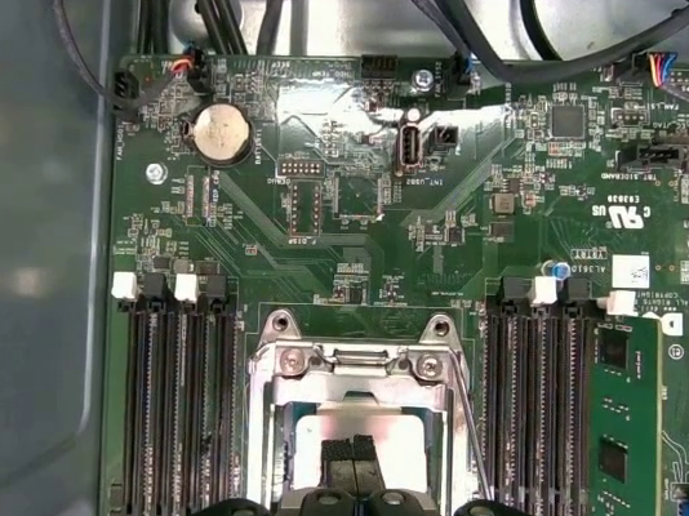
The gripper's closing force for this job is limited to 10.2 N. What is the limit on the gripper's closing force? The closing force is limited to 10.2 N.
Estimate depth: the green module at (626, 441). About 158 mm
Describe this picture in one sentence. A gripper is positioned over the metal processor socket of a green computer motherboard, with memory slots on both sides and cables along the top.
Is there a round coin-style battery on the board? Yes, there is.
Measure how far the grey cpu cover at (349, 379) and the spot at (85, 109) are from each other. About 126 mm
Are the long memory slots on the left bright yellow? No, they are mostly black.
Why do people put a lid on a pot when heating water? A lid keeps the heat in, so the water boils sooner.
